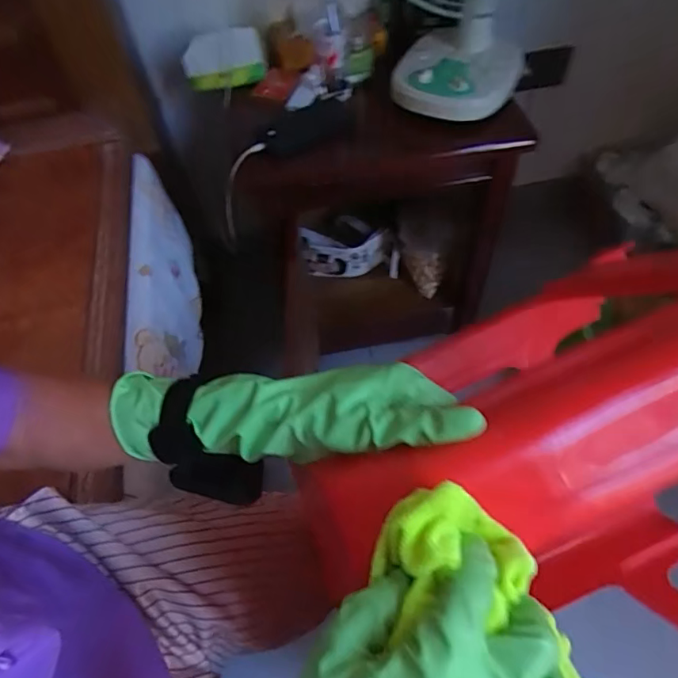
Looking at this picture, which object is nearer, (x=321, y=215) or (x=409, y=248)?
(x=409, y=248)

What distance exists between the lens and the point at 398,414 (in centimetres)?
29.4

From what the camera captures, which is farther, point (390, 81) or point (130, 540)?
point (390, 81)

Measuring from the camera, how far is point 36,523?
0.423 m

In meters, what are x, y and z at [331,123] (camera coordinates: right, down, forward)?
(-0.013, -0.364, 0.855)

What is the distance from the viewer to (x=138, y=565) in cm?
41.8

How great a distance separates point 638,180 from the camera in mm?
1242

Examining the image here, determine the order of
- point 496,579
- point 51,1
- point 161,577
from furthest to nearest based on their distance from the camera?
point 51,1
point 161,577
point 496,579

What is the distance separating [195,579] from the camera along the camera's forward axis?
0.446 m

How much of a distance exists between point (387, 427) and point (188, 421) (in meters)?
0.134

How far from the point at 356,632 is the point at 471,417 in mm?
117

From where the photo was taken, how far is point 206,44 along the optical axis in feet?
2.830

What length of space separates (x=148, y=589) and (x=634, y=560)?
1.757 feet

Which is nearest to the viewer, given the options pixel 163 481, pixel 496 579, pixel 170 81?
pixel 496 579

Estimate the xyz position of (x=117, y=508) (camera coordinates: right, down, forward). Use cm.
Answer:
(-20.1, 15.4, 45.9)

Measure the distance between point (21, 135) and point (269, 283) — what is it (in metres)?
0.493

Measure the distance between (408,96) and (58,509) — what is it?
736 mm

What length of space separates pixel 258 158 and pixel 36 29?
14.42 inches

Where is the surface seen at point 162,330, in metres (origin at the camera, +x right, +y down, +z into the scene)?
(-0.257, -0.012, 0.738)

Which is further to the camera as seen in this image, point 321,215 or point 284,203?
point 321,215

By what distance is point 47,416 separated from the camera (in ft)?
1.127

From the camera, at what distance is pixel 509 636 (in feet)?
0.697

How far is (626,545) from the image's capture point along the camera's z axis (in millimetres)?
629
